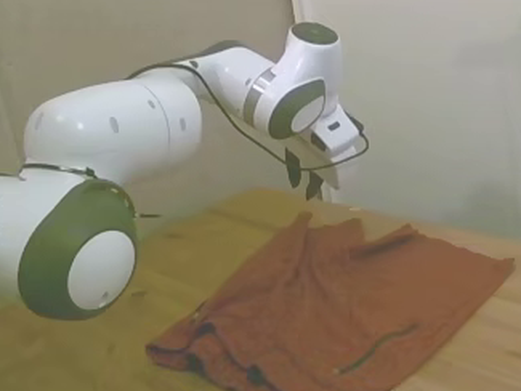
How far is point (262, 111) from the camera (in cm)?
84.5
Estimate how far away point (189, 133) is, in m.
0.66
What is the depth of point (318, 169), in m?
1.02
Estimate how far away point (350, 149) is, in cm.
98.1
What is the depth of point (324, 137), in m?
0.95
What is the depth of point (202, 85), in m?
0.86
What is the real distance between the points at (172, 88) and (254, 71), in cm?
20.3
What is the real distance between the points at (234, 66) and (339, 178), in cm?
24.6
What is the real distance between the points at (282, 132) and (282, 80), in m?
0.07
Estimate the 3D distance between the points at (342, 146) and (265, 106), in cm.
16.5
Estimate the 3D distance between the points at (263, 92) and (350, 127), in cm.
18.1
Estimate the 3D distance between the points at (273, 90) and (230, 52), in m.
0.10
